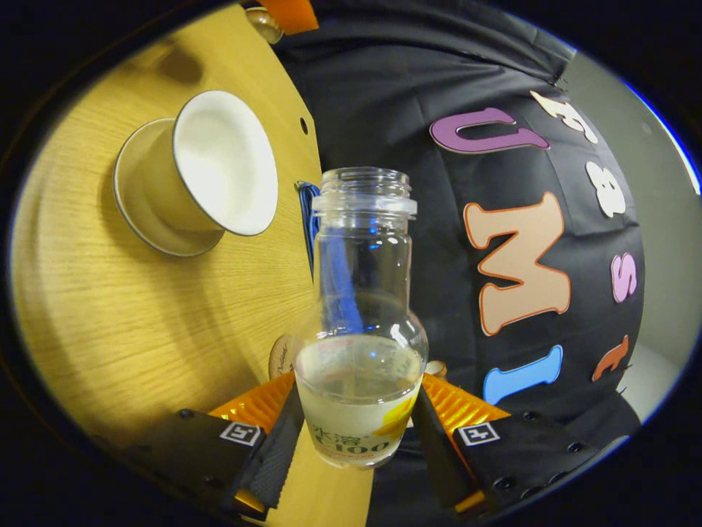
From the camera's viewpoint, the farther of the surface at (472, 155) and the surface at (364, 318) is the surface at (472, 155).
The photo places the surface at (278, 296) at a depth of 0.27 m.
From the camera's viewpoint, the farther of the surface at (401, 285) and the surface at (527, 281) is the surface at (527, 281).
Measured from the camera, the surface at (223, 417) is 0.07 m away.
